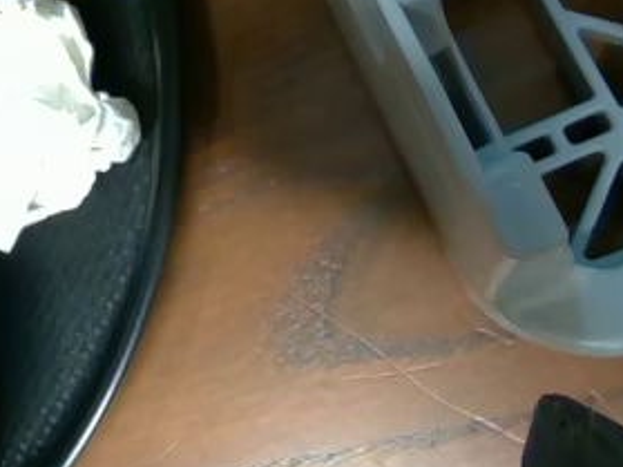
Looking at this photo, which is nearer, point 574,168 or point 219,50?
point 574,168

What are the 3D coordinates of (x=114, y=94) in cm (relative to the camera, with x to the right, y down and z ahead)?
(-6.0, -4.3, 21.5)

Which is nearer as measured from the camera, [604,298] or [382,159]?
[604,298]

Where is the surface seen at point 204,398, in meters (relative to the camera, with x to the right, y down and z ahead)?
(-0.033, 0.050, 0.221)

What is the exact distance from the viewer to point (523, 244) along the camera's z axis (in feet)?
0.439

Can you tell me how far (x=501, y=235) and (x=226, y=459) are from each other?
0.405ft

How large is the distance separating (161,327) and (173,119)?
0.065 metres

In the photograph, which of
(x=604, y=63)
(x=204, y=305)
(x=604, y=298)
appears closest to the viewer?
(x=604, y=298)

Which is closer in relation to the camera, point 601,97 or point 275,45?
point 601,97

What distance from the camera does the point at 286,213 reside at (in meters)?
0.219

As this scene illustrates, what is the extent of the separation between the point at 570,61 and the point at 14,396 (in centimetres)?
18.9

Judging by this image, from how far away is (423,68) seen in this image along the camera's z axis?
11.9cm

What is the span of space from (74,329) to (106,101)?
0.239 ft

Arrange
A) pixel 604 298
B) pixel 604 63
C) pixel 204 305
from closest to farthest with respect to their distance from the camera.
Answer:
pixel 604 298, pixel 604 63, pixel 204 305

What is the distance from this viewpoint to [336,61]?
0.720ft

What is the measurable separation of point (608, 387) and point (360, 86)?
0.102 m

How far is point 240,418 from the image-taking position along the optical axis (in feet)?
0.718

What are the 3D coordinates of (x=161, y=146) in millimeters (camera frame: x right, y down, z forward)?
(-44, -25, 206)

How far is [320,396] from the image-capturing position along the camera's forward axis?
0.216m

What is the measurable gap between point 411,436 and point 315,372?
3.1 centimetres

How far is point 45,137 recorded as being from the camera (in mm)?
203

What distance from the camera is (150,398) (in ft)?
0.733

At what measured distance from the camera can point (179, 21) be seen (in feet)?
0.744
